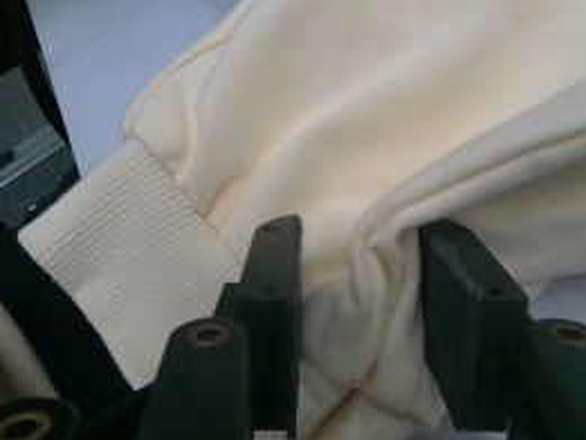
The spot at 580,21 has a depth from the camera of 9.6 centimeters.
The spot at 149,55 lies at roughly 20.5 centimeters from the camera.
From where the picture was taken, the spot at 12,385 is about 21.5 centimeters away.
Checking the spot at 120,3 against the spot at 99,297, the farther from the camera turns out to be the spot at 120,3.
